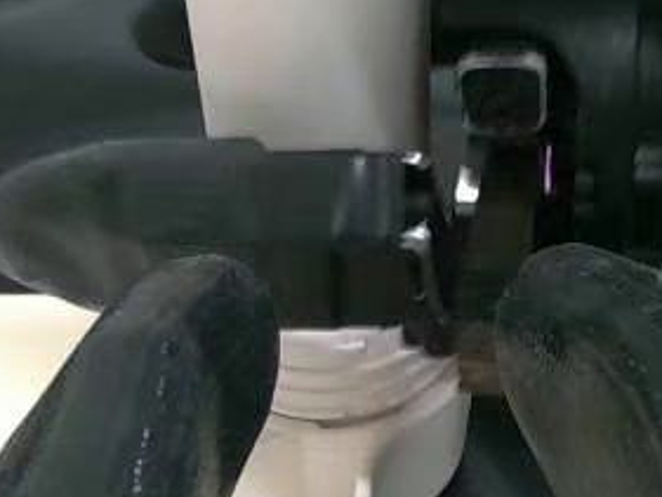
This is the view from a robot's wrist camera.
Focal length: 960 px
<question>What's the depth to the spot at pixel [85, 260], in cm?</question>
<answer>12.9 cm</answer>
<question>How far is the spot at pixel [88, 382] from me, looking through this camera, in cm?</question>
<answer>6.9 cm</answer>
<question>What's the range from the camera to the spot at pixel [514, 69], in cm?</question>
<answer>12.1 cm</answer>
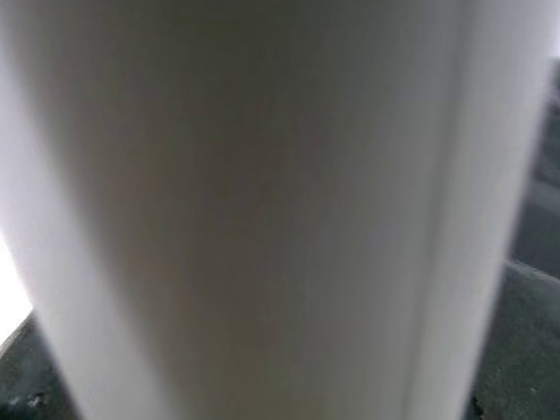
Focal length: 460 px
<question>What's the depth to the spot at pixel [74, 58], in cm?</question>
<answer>4.0 cm</answer>
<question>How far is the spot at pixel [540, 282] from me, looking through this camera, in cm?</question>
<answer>6.3 cm</answer>
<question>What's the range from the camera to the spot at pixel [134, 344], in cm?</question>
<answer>5.6 cm</answer>
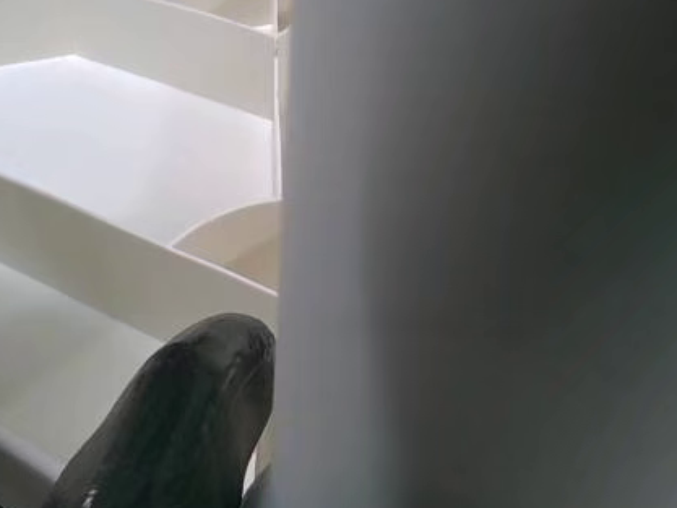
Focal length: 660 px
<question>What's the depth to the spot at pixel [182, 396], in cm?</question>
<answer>6.7 cm</answer>
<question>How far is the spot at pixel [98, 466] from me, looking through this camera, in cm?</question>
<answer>6.1 cm</answer>
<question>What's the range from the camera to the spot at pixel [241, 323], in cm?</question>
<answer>8.1 cm</answer>
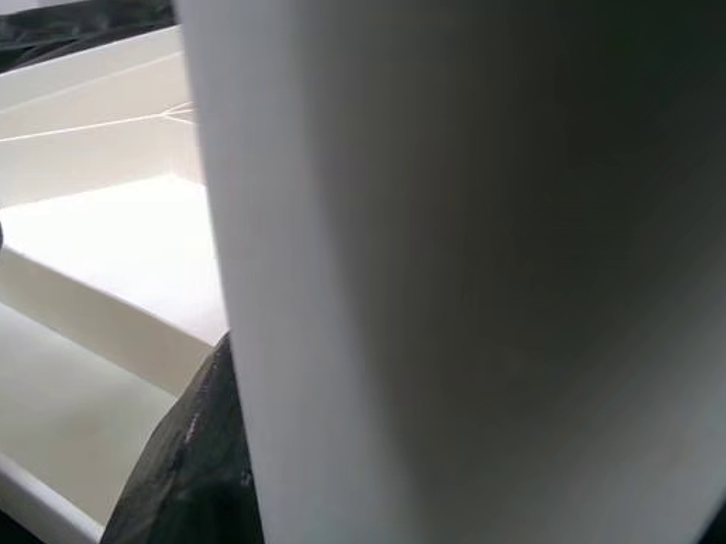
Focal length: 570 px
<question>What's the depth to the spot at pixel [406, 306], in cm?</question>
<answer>5.4 cm</answer>
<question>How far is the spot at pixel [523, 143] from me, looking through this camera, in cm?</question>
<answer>4.5 cm</answer>
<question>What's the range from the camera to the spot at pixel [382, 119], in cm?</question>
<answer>4.7 cm</answer>
